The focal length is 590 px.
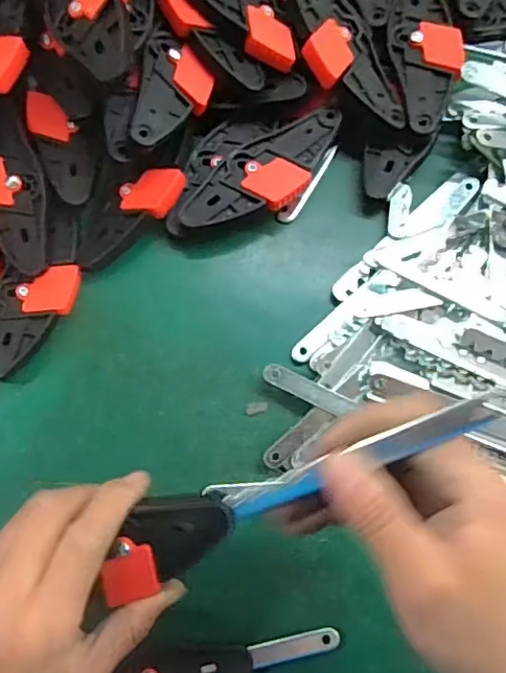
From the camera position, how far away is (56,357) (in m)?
0.377

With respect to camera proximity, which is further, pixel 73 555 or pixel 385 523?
pixel 73 555

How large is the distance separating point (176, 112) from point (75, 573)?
277 millimetres

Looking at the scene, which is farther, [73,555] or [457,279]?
[457,279]

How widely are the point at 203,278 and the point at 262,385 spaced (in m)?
0.082

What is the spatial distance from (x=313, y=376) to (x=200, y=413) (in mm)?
75

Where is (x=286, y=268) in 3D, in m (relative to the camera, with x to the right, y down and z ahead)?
(0.022, -0.045, 0.402)

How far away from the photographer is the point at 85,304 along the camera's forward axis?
1.284ft

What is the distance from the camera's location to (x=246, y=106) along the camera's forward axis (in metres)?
0.409

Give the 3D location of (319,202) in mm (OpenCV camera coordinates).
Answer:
(46, -92, 422)

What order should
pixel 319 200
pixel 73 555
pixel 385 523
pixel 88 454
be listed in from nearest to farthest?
pixel 385 523, pixel 73 555, pixel 88 454, pixel 319 200

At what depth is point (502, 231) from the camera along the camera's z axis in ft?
1.284

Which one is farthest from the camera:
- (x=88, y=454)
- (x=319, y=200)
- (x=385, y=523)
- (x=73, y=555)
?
(x=319, y=200)

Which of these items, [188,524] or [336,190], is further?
[336,190]

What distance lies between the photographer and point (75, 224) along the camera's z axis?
0.397 metres

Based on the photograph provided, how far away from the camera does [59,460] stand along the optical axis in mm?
359

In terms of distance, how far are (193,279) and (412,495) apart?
0.213 meters

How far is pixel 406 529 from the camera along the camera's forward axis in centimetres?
23.1

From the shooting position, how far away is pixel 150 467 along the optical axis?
1.193 feet

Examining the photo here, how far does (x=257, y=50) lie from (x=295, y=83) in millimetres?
31

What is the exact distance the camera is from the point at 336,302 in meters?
0.391

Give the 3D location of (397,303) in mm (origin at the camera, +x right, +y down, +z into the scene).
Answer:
(91, -20, 382)

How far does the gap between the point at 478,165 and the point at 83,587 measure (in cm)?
35.8
